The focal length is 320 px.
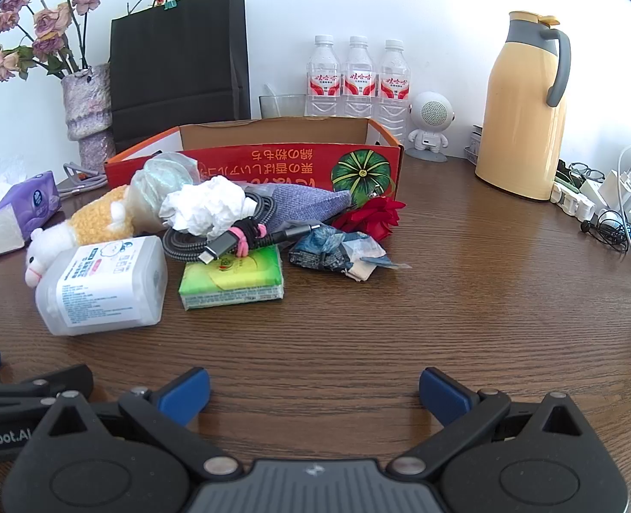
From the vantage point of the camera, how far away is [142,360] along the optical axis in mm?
157

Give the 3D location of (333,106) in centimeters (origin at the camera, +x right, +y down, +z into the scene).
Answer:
(3.1, -26.8, 52.6)

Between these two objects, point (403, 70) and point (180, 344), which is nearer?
point (180, 344)

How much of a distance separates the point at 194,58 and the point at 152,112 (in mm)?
123

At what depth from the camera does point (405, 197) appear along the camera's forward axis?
1.198 feet

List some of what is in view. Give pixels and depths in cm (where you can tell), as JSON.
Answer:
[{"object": "green tissue pack", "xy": [233, 278], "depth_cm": 18.9}, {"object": "crumpled tissue", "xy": [205, 210], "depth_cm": 22.2}, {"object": "red flower", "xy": [375, 215], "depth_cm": 23.7}, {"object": "blue wrapper", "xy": [332, 252], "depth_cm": 22.3}, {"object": "coiled cable", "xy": [224, 239]}]

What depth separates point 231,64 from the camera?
0.435 metres

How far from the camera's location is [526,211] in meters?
0.363

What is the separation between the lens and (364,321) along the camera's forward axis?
0.188 metres

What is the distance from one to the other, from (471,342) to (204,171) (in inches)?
11.01

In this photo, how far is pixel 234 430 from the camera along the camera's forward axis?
0.125 m

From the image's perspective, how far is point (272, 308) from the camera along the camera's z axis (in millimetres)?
197

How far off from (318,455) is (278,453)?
1.7 cm

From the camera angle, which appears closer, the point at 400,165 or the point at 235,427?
the point at 235,427

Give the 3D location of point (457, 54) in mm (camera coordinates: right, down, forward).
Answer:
(273, -410, 494)

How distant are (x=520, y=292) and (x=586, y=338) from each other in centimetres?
6.7

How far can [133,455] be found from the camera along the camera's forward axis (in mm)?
48

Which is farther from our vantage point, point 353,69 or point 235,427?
point 353,69
